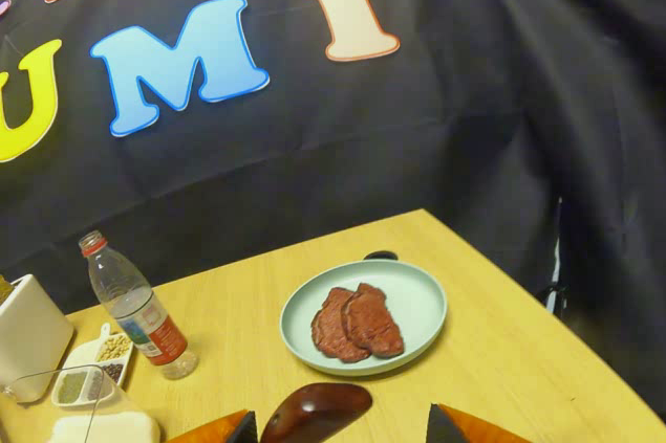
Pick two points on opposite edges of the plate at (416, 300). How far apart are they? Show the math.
True size ≈ 20.2 cm
Edge pixels: (282, 338), (446, 297)
Apparent size = √((446 − 282)² + (338 − 297)²) = 169 px
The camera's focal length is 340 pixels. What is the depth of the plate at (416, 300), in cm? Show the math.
Distance = focal length × true size / apparent size = 340 × 20.2 / 169 = 40.6 cm
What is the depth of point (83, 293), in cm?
69.3
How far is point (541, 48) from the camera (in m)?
0.472
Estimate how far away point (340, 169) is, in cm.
68.1
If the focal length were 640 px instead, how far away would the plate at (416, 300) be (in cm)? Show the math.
Distance = focal length × true size / apparent size = 640 × 20.2 / 169 = 76.5 cm
